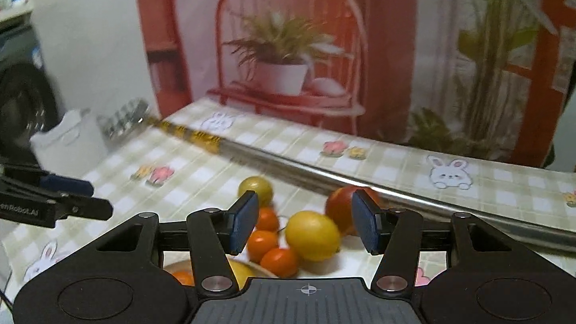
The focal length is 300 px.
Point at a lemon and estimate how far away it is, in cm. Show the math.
Position in the image: (313, 234)
Edge pixels: (293, 251), (333, 220)
Size in the image = sqrt((333 - 293)^2 + (251 - 220)^2) = 51 px
Physical size: about 5.5 cm
Depth = focal length * physical size / size in the image = 300 * 5.5 / 51 = 32.4 cm
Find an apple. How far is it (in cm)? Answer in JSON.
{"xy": [342, 207], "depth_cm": 33.5}
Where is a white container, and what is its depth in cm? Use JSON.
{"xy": [67, 138], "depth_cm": 96.2}
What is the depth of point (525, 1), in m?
0.465
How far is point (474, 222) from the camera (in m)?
0.078
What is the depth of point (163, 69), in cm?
92.0
